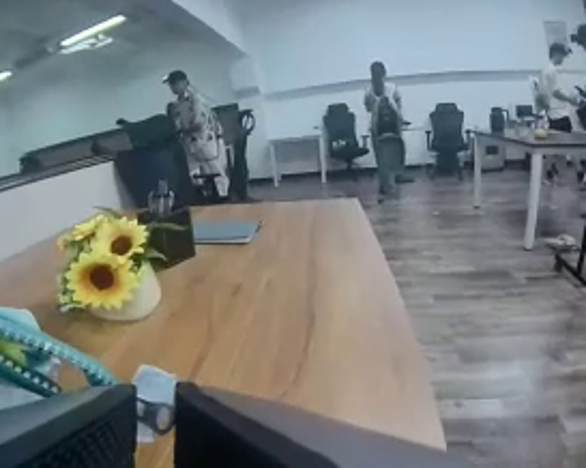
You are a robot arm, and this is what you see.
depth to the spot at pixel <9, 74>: 3.34 m
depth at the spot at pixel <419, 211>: 3.59 m
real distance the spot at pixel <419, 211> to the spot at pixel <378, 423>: 3.52 m
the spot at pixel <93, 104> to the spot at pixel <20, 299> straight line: 4.93 m
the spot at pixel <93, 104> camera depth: 4.16 m
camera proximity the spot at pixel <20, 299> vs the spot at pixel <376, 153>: the spot at pixel <20, 299>
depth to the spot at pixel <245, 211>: 1.05 m
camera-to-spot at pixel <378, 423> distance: 0.32 m
